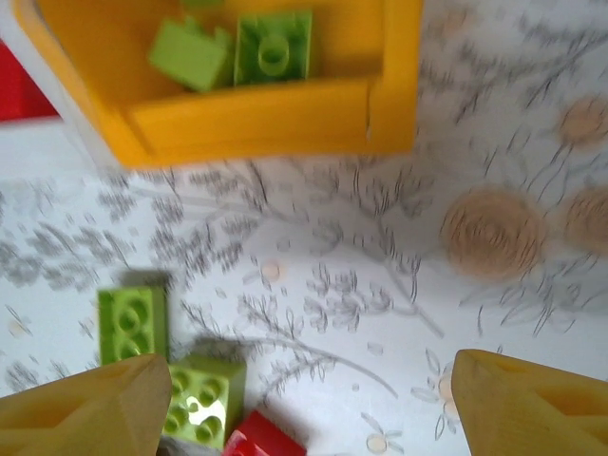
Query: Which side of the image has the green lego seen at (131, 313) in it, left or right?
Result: left
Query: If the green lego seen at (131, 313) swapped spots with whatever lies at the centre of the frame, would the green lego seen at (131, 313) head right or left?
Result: right
